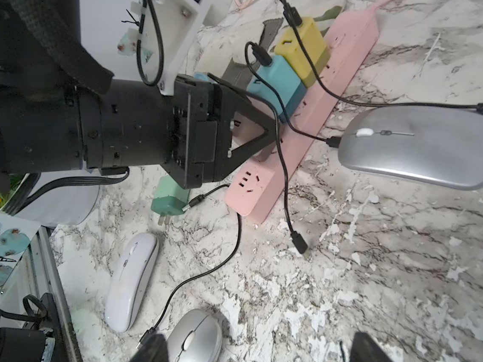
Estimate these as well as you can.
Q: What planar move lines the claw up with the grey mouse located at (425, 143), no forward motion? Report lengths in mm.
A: Shift 126 millimeters right and 22 millimeters up.
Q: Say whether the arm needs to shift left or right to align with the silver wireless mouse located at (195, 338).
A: Left.
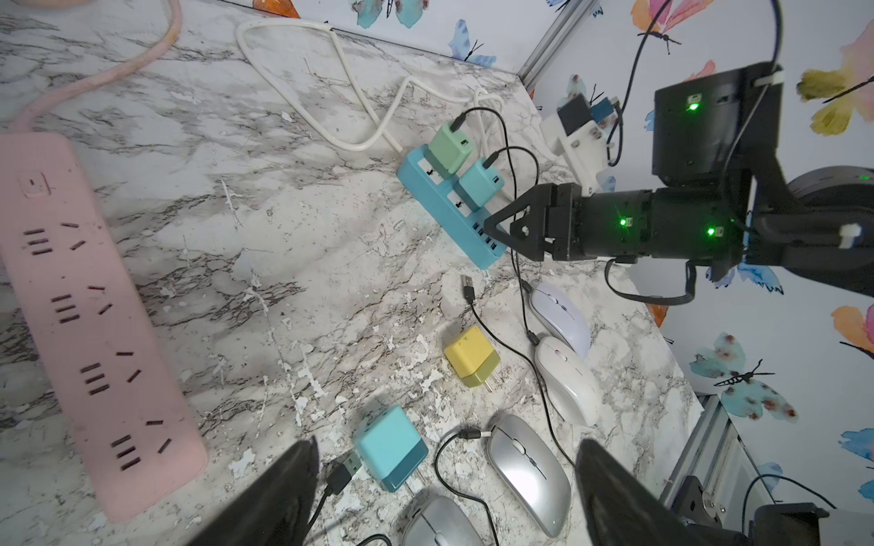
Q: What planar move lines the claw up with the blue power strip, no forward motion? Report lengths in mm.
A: Shift 6 millimeters left and 12 millimeters up.
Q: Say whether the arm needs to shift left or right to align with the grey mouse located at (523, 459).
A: Right.
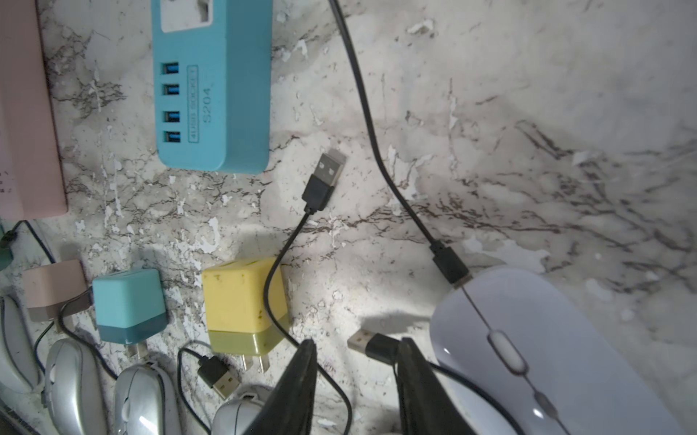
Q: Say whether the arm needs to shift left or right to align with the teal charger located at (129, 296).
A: Left.
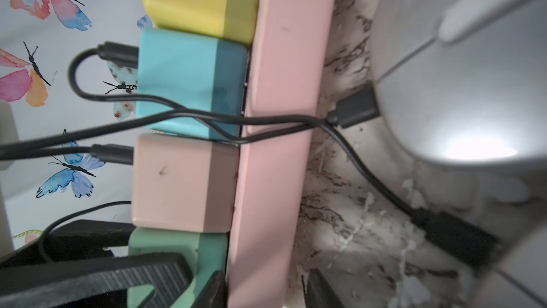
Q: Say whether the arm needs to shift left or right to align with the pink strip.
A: Right.
